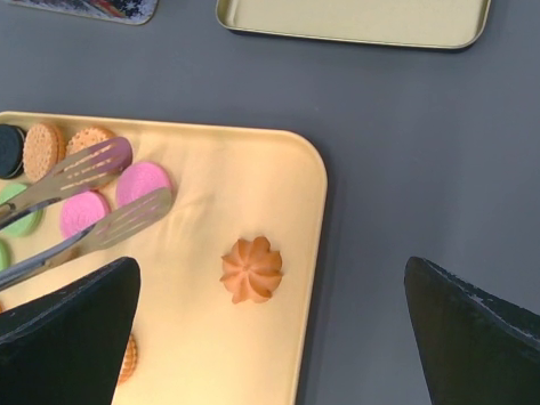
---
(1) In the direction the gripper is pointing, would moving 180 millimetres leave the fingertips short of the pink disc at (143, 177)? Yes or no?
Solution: no
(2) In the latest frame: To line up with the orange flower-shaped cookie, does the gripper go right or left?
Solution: left
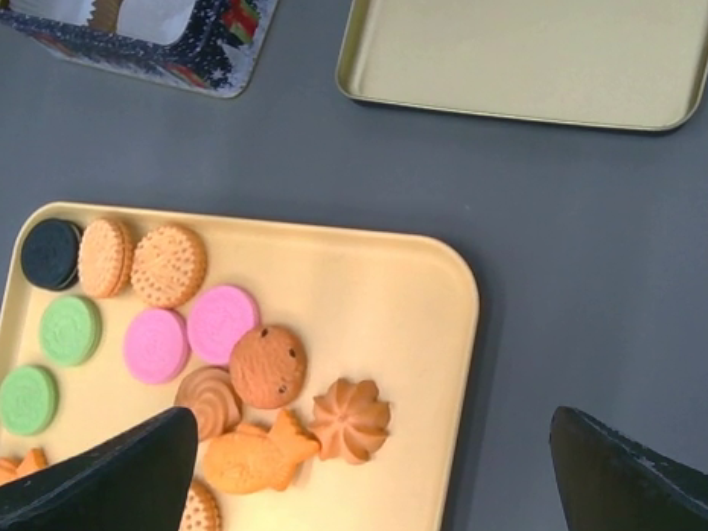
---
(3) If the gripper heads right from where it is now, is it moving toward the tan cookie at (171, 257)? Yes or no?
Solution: no
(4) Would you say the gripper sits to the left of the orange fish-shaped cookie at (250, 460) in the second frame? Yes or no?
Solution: no
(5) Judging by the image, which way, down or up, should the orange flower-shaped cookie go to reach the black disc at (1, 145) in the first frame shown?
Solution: up
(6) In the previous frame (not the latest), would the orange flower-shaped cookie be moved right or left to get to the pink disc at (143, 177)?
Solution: left
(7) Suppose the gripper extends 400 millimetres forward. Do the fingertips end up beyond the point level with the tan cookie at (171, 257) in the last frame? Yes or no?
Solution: yes
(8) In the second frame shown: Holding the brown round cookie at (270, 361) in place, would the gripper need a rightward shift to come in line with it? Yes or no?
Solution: no
